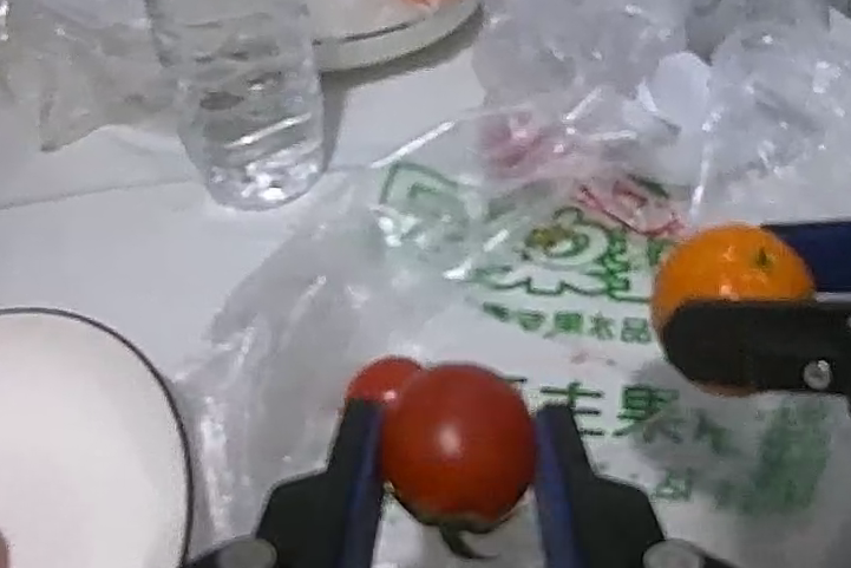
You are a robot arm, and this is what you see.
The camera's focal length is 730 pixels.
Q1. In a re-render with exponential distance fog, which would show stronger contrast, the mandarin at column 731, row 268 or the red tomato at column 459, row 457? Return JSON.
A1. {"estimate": "the red tomato"}

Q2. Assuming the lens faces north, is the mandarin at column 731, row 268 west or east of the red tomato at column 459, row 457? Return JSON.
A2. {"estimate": "east"}

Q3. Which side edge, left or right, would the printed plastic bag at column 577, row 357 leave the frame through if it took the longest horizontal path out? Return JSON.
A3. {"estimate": "left"}

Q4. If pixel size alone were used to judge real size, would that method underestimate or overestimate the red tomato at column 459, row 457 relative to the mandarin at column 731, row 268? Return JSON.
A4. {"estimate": "overestimate"}

